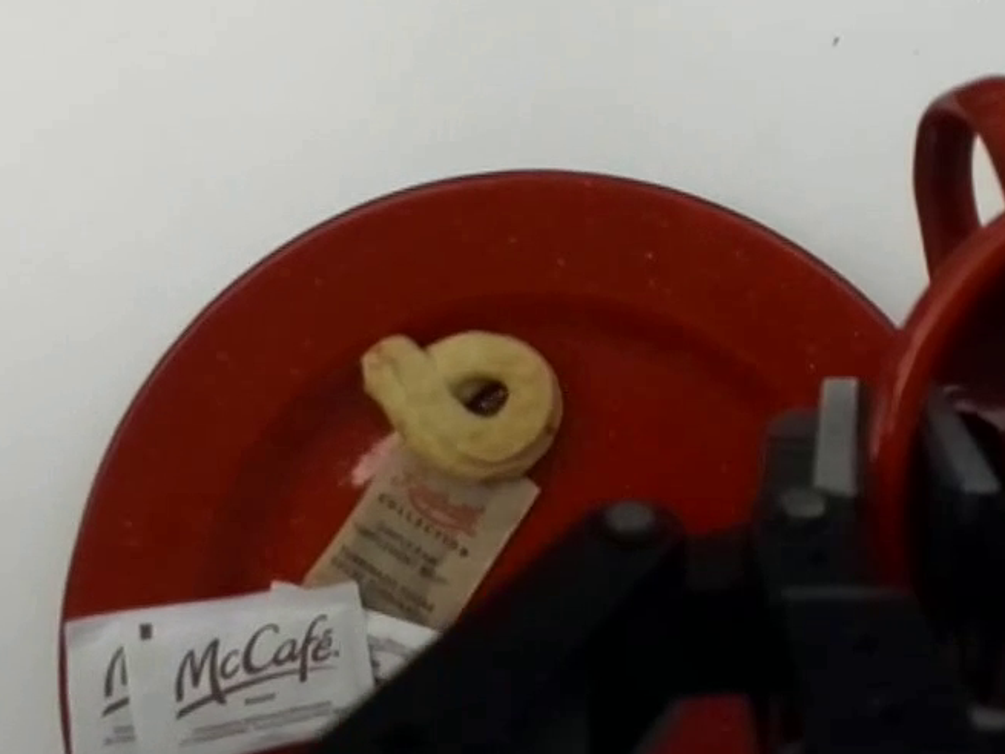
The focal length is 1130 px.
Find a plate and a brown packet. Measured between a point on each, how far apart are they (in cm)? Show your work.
Plate: at (689, 320), depth ≈ 31.1 cm
Brown packet: at (430, 524), depth ≈ 32.3 cm
Difference across the image ≈ 9.4 cm
Depth difference = 32.3 - 31.1 = 1.2 cm
Straight-line distance = √(difference across the image² + depth difference²) = √(9.4² + 1.2²) = 9.5 cm
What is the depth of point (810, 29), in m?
0.33
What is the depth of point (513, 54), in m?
0.33
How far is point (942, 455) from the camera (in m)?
0.15
